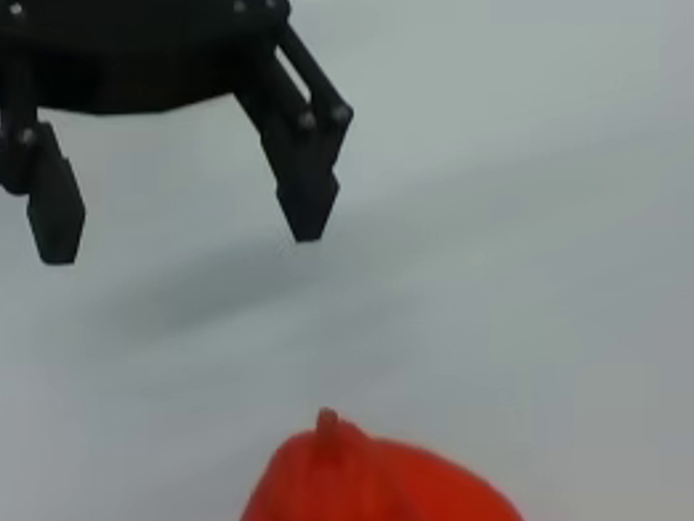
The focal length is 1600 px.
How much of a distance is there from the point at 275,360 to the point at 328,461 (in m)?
0.177

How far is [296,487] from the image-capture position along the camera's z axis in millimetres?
395

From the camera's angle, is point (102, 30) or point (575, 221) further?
point (575, 221)

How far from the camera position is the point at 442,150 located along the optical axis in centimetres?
66.8

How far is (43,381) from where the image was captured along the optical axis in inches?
23.20

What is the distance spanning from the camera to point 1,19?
0.412m

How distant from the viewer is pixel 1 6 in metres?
0.416

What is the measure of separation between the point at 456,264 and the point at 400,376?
0.218 feet

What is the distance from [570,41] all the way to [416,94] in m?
0.076

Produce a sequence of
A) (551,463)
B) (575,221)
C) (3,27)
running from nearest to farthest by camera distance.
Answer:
1. (3,27)
2. (551,463)
3. (575,221)

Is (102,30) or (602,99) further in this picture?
(602,99)

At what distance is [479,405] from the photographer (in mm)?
524

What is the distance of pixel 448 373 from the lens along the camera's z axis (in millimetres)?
541

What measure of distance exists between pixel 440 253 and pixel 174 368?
0.108 meters

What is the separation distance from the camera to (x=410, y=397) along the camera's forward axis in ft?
1.752

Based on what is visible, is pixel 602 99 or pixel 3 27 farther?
pixel 602 99

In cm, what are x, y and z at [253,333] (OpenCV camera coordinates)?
(-3.4, 2.6, 58.5)

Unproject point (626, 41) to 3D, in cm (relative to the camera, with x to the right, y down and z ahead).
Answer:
(12.5, -9.8, 71.7)

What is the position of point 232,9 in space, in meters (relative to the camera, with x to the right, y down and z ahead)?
(-0.031, -0.069, 0.436)

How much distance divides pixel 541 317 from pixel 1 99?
0.711 ft

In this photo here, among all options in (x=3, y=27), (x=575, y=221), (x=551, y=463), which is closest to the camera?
(x=3, y=27)

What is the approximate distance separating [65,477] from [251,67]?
6.76 inches

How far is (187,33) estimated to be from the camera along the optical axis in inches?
16.73
